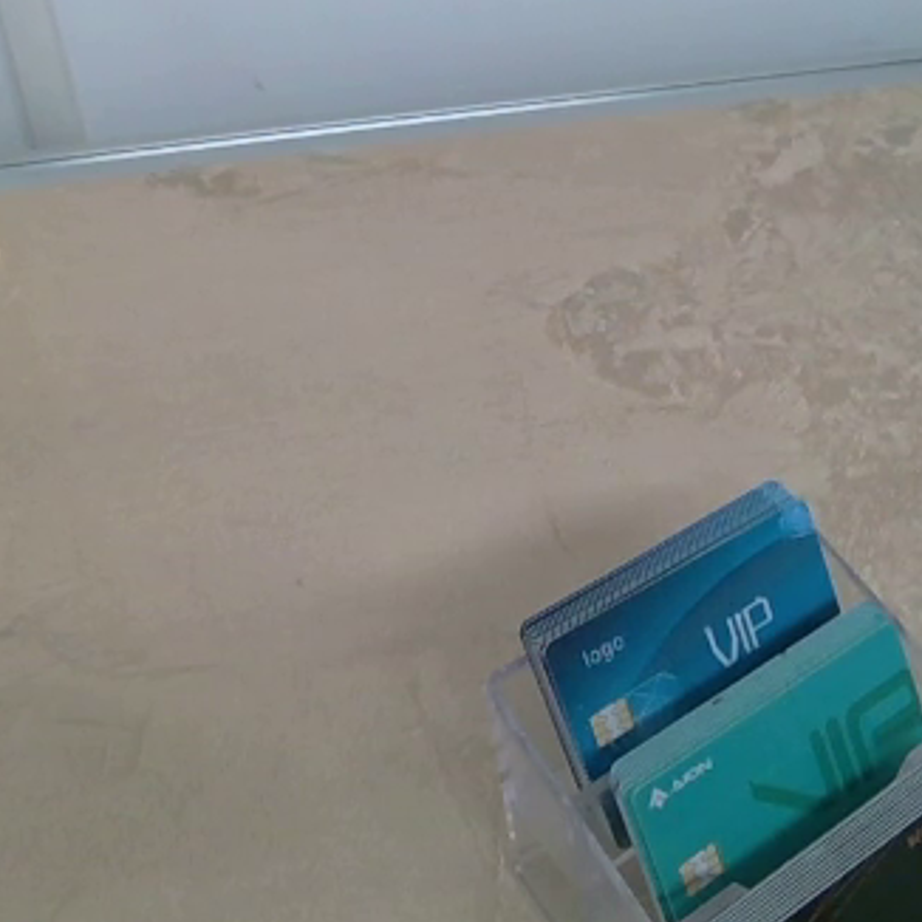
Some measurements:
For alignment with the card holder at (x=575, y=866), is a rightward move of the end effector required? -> yes
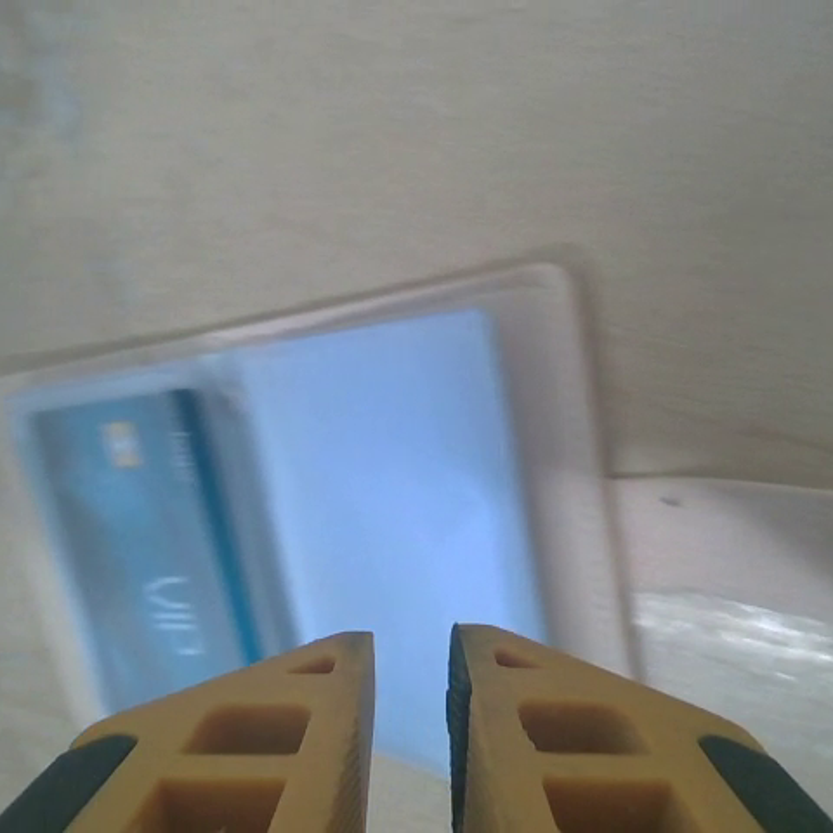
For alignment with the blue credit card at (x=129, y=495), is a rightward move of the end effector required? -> no
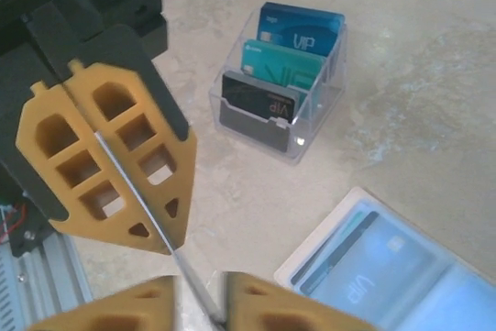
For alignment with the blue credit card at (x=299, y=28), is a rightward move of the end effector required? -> yes
